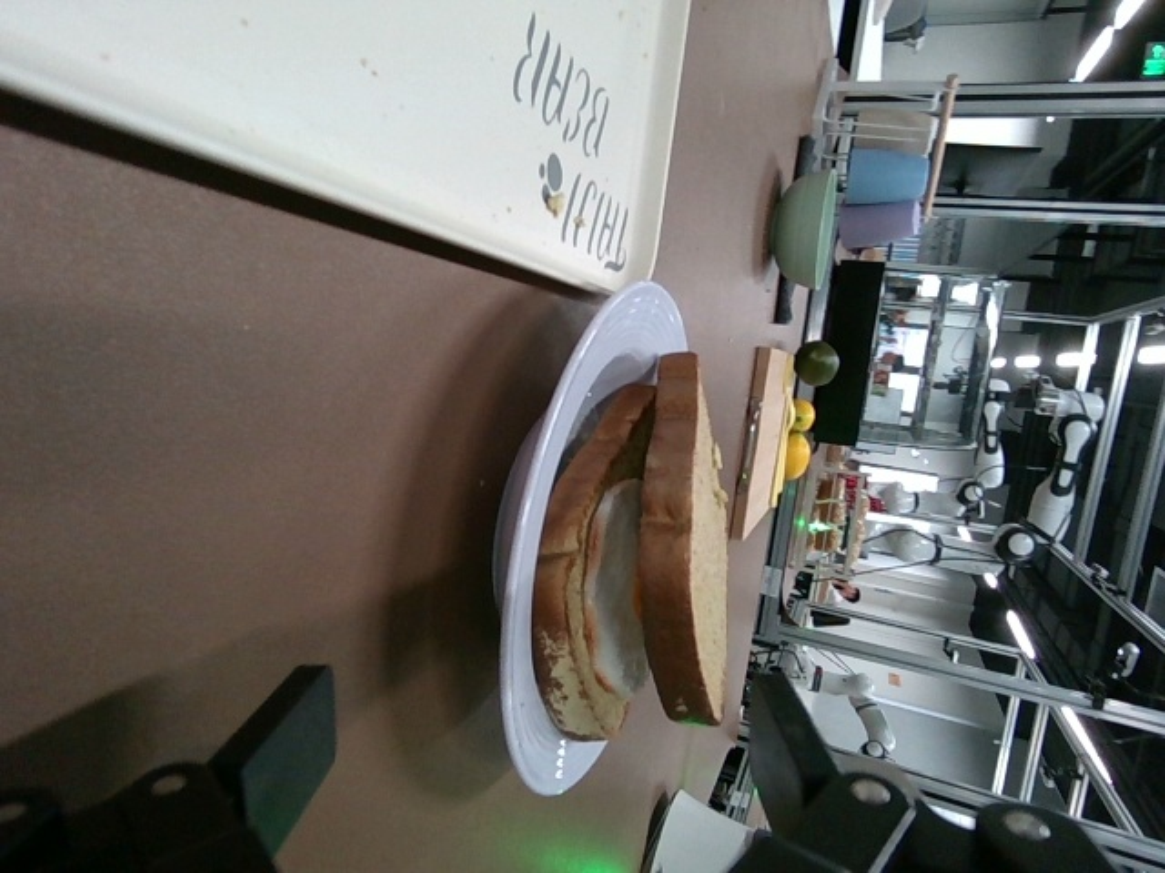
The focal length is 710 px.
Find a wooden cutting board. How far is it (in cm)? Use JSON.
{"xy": [758, 490], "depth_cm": 91.8}
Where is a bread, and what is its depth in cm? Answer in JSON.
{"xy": [685, 501], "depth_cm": 25.8}
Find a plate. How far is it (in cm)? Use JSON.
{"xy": [638, 328], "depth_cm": 29.7}
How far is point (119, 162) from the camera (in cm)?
11.9
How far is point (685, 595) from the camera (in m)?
0.242
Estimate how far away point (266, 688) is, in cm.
17.1
